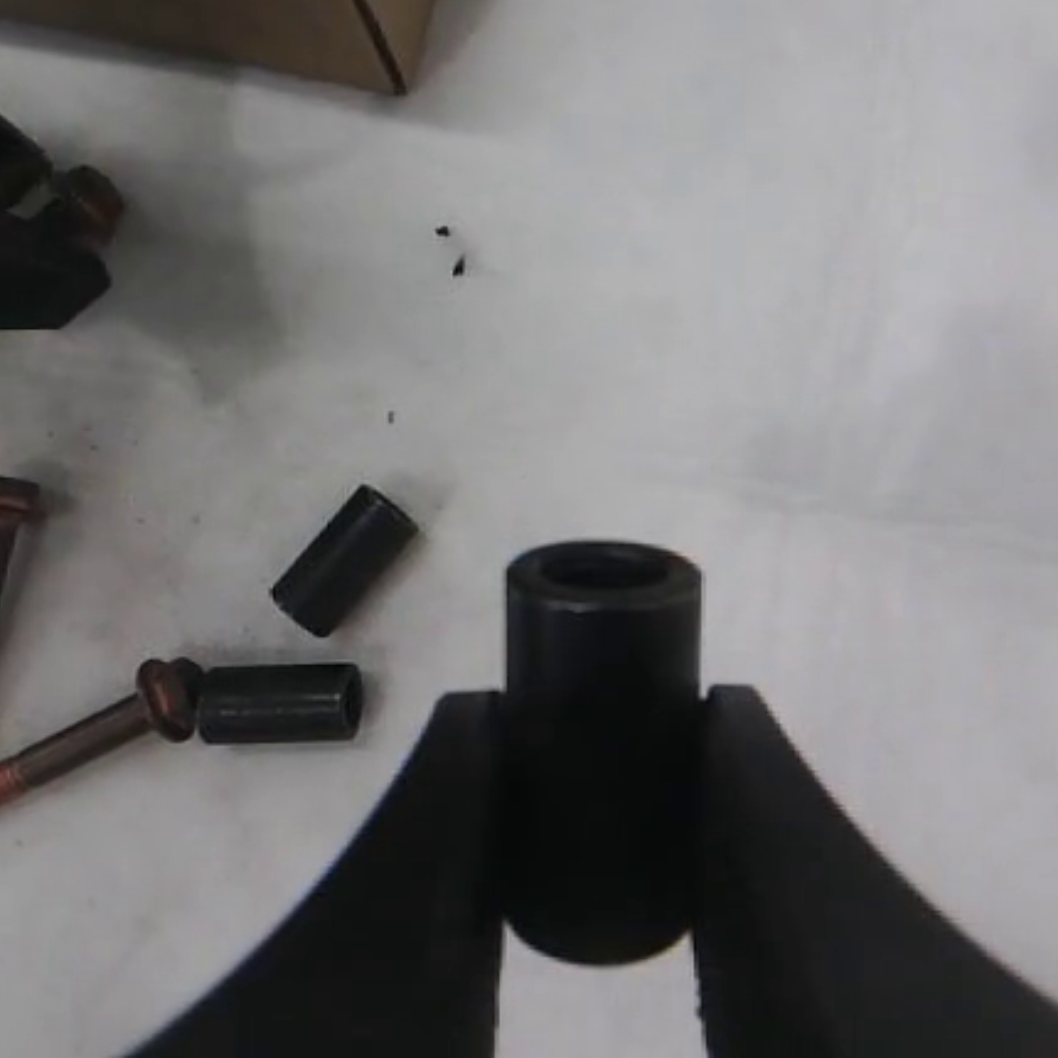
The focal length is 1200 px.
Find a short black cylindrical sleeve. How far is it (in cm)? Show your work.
Pixel: (604, 837)
Endpoints: (596, 965), (605, 542)
Size in the image = sqrt((605 - 596)**2 + (965 - 542)**2) = 423 px
Real size ~ 3.8 cm
Distance from the camera = focal length * real size / size in the image = 1200 * 3.8 / 423 = 10.8 cm
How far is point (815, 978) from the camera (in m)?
0.072
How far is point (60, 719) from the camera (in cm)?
29.5
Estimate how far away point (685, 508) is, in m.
0.294
